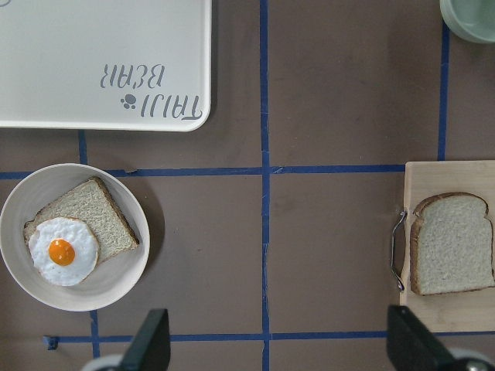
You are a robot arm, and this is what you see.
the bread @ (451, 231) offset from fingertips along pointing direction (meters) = 0.309
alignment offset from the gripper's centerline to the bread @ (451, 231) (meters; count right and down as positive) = [+0.252, +0.037]
